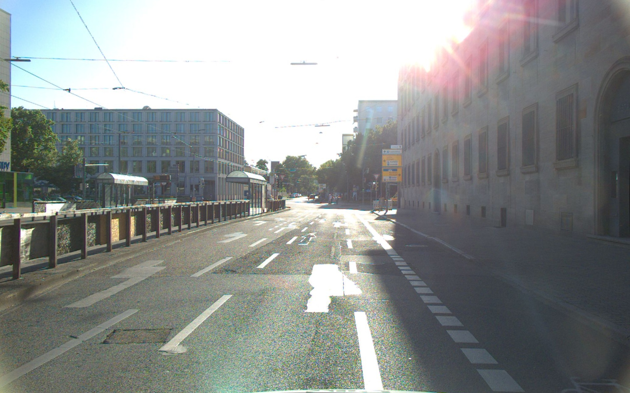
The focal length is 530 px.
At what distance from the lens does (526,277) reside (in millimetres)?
10341

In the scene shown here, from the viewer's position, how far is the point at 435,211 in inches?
1639

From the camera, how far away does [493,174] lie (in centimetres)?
2544

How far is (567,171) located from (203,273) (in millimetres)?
12435

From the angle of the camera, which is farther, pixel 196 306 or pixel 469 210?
pixel 469 210

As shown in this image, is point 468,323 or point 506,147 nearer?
point 468,323

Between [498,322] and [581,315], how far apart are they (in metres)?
1.38

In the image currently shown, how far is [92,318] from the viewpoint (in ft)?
21.7

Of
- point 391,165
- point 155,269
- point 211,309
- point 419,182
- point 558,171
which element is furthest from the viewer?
point 391,165

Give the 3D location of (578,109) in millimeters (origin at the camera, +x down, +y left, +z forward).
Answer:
(-2471, -7938, 16275)

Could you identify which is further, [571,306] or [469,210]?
[469,210]

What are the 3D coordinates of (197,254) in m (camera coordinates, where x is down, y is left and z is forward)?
(1.53, 3.23, 13.90)

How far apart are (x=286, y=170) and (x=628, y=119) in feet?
172

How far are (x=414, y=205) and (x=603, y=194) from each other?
39.4 metres

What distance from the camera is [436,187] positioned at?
41638mm

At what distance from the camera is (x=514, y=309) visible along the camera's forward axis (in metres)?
7.44

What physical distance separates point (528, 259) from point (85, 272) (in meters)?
9.82

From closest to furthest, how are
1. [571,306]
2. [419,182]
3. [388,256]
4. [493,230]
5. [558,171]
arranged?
[571,306] → [388,256] → [558,171] → [493,230] → [419,182]

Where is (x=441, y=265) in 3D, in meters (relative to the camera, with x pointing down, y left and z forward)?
(1.56, -2.74, 12.01)

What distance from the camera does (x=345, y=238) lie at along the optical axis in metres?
19.8

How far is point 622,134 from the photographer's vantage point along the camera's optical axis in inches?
560

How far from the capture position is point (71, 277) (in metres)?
9.63

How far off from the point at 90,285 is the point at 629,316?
27.2 feet
